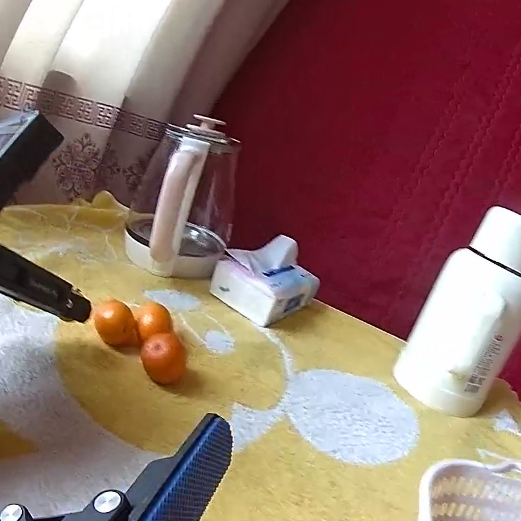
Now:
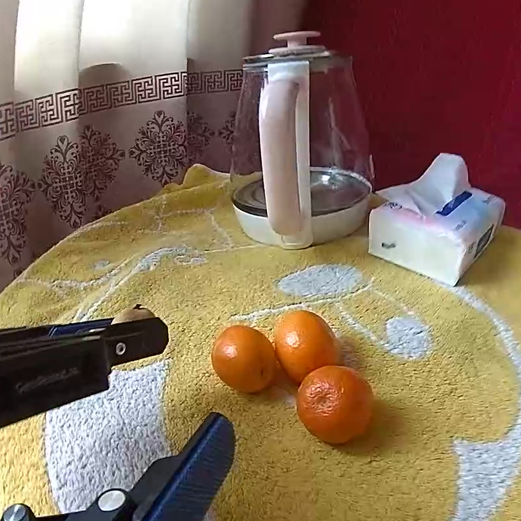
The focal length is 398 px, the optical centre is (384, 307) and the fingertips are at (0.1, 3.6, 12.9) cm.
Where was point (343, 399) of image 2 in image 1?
[169, 351]
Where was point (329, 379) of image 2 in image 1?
[164, 338]
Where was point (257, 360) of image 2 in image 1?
[123, 324]
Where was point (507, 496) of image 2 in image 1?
[260, 438]
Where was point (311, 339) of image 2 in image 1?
[158, 321]
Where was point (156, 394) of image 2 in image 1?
[51, 329]
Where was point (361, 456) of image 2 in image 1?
[172, 393]
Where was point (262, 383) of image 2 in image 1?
[122, 337]
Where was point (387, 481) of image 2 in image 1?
[186, 409]
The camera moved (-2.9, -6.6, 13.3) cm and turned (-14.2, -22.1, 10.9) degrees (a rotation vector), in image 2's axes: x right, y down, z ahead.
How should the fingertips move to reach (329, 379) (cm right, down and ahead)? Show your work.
Match in image 1: (164, 338)
Lens distortion: too large to triangulate
Depth ≈ 19.4 cm
Right of the camera = (x - centre x) * depth / focal length = (329 - 384) * 19.4 / 398 = -2.7 cm
Down from the camera = (y - centre y) * depth / focal length = (379 - 307) * 19.4 / 398 = 3.5 cm
Offset = (right, down, depth) - fingertips = (-2.7, 3.5, 19.4) - (0.1, 3.6, 12.9) = (-2.8, -0.1, 6.5) cm
If I closed now, would that point be between the fingertips? no
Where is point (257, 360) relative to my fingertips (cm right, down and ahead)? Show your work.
Match in image 1: (123, 324)
Lens distortion: too large to triangulate
Depth ≈ 21.4 cm
Right of the camera ≈ -7.2 cm
Down from the camera ≈ 3.0 cm
Offset = (right, down, depth) - fingertips = (-7.2, 3.0, 21.4) - (0.1, 3.6, 12.9) = (-7.3, -0.6, 8.5) cm
If I closed now, would that point be between the fingertips? no
